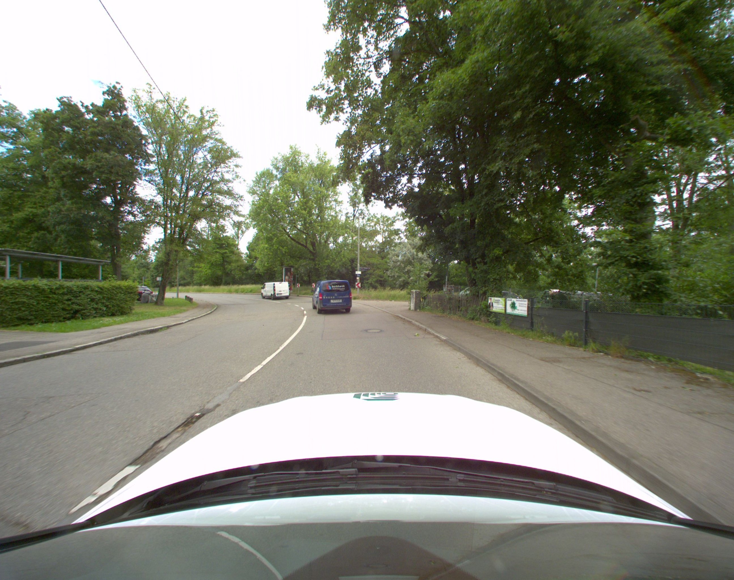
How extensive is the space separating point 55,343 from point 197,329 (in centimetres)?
371

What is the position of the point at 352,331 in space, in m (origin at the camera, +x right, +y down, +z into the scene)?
(-0.63, 1.40, 8.99)

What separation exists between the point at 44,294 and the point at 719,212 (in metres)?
33.0

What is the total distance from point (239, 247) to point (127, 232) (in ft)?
153

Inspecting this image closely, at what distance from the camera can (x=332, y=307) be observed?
570 inches

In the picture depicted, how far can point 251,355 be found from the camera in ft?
20.3

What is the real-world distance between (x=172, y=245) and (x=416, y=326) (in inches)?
781

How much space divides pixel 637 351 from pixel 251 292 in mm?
46838

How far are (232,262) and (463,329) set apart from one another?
58896 mm

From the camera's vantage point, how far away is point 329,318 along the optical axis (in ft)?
42.4

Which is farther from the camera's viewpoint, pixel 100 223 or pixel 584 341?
pixel 100 223

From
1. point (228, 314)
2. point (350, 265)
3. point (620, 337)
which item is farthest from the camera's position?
point (350, 265)

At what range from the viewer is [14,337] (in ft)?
27.4

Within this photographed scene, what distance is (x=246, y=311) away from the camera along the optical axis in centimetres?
1944

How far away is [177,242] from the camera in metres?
20.5

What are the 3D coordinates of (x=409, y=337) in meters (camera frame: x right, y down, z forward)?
(1.06, 1.36, 7.72)

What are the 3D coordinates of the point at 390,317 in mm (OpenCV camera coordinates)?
(812, 1299, 12314)

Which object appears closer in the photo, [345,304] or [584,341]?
[584,341]

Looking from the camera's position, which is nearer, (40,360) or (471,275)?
(40,360)

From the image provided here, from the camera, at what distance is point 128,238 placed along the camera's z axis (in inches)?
757

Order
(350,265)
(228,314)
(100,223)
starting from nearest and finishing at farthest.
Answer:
(228,314) < (100,223) < (350,265)

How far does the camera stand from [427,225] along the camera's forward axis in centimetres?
1291

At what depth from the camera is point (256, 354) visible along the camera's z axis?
6155mm
